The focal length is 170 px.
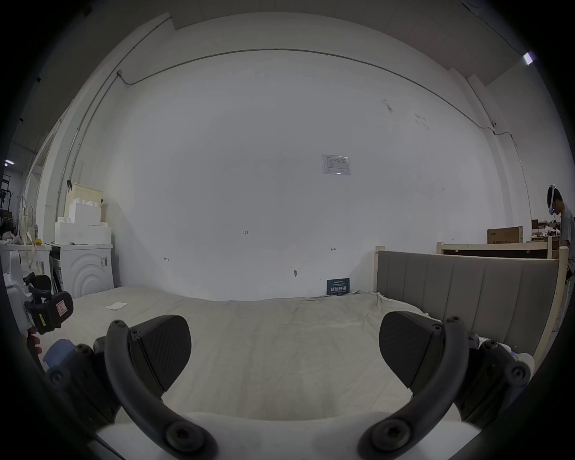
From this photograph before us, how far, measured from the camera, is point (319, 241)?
1.159 metres

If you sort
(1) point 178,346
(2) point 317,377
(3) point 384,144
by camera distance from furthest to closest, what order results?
(3) point 384,144
(2) point 317,377
(1) point 178,346

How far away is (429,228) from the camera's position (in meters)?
1.230

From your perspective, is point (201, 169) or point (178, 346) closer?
point (178, 346)

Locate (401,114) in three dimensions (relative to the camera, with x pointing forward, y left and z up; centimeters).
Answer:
(129.3, -124.2, 126.6)

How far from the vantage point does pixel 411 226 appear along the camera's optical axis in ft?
3.986

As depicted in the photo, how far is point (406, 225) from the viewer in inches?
47.72

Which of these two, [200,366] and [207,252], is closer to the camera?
[200,366]

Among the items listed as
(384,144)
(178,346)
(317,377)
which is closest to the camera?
(178,346)

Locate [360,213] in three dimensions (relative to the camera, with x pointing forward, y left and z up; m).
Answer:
(1.189, -0.539, 0.125)

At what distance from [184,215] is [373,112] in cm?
191.2

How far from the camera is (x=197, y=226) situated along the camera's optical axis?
1.109 meters

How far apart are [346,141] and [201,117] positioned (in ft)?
4.172

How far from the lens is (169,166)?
111.6 centimetres

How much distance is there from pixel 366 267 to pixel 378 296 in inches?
12.47

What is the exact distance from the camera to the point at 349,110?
1244mm

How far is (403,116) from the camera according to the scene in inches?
50.92

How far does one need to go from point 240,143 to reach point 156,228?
0.940m

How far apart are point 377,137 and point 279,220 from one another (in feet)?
3.785

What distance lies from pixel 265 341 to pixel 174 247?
3.176 feet

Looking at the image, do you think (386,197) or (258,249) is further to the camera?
(386,197)

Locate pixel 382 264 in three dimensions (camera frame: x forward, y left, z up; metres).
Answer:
(1.006, -0.627, -0.226)

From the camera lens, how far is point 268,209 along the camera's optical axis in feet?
3.769
